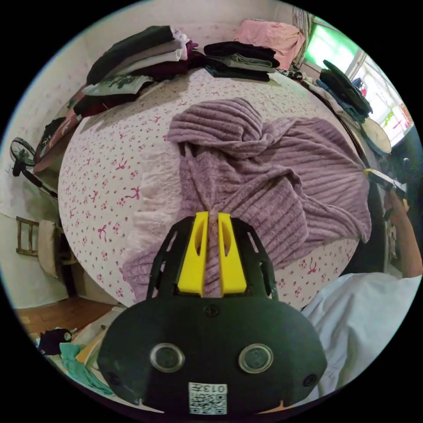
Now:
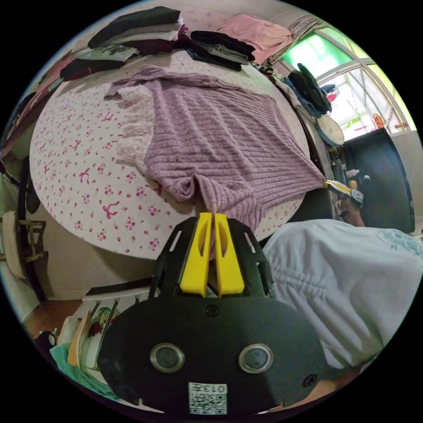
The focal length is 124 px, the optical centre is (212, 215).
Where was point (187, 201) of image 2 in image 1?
hidden
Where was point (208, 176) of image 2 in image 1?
hidden
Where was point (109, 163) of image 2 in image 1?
[122, 223]
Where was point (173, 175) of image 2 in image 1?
hidden
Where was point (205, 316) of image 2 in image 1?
on the gripper
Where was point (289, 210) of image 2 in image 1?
[340, 265]
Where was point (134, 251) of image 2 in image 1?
hidden
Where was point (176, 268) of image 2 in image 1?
on the gripper
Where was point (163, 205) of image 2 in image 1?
hidden
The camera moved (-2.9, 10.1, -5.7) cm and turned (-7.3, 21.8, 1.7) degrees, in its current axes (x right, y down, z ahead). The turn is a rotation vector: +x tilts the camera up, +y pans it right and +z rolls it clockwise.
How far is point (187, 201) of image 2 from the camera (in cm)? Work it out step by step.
Match in image 1: hidden, so can't triangulate
Depth by eye ≈ 23.7 cm
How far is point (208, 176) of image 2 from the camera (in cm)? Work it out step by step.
Match in image 1: hidden, so can't triangulate
Depth by eye ≈ 25.0 cm
